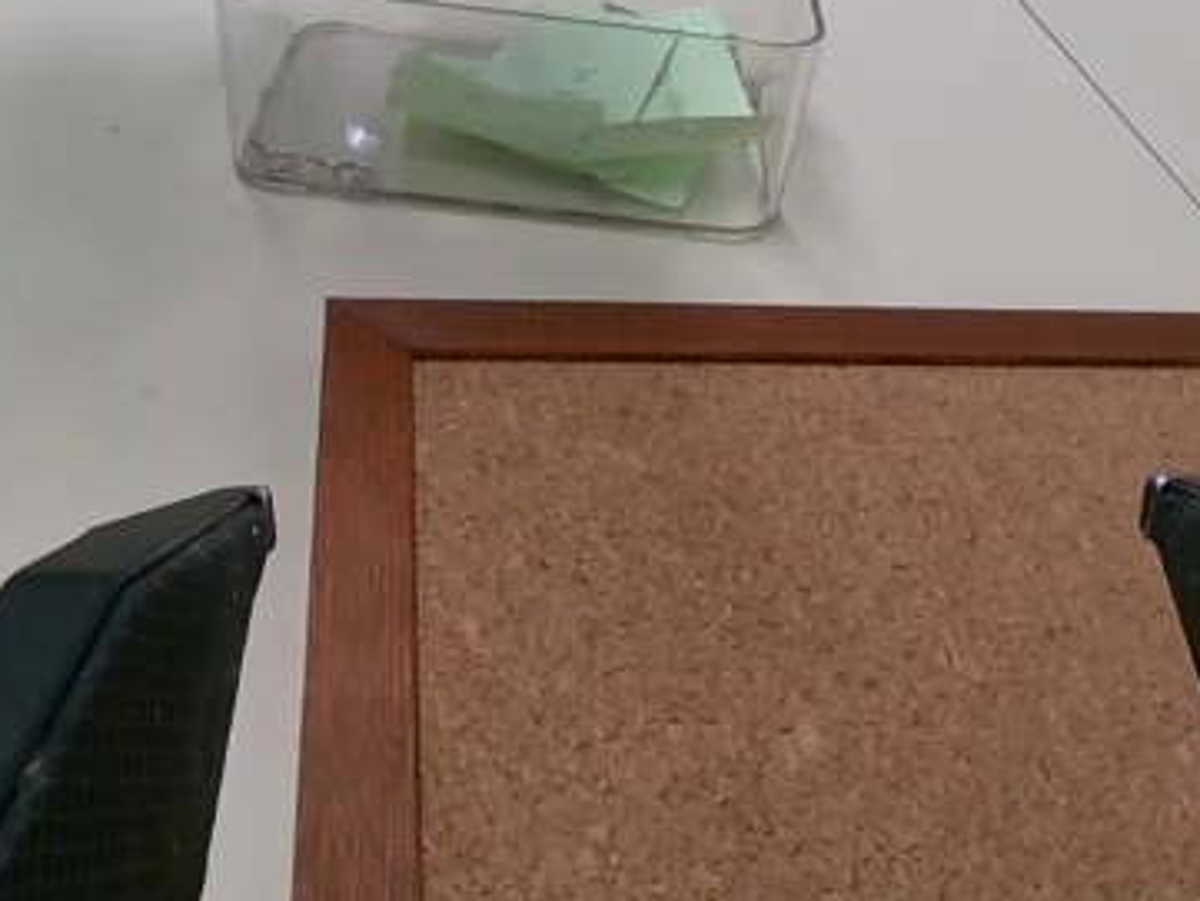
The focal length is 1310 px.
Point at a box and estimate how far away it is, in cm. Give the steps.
Location: (490, 38)
Edge pixels: (218, 8), (810, 74)
Size in pixels = √((810 − 218)² + (74 − 8)²) = 596 px
Physical size ≈ 15.0 cm
Depth = focal length × physical size ÷ size in pixels = 1310 × 15.0 ÷ 596 = 33.0 cm
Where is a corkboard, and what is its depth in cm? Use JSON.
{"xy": [809, 846], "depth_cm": 19.2}
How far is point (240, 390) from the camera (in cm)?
26.8
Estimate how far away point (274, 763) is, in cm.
20.4
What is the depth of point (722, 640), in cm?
21.9
